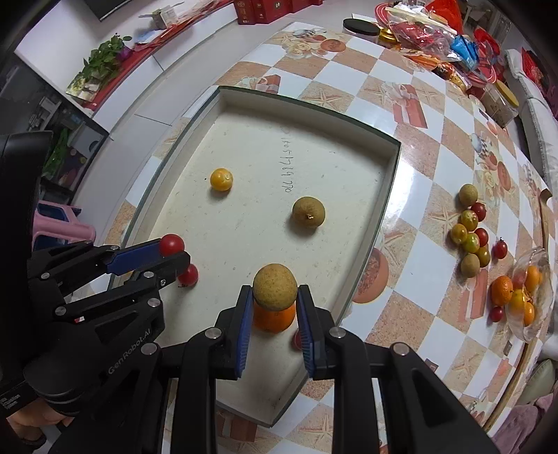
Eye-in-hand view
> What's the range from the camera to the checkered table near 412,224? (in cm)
approximately 18.7 cm
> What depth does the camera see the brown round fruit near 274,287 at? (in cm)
approximately 11.1 cm
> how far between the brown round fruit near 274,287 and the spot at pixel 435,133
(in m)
approximately 0.286 m
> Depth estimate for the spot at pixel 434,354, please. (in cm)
approximately 15.8 cm
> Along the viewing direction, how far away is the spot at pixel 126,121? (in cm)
approximately 103.7 cm
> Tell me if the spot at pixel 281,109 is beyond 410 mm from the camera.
no
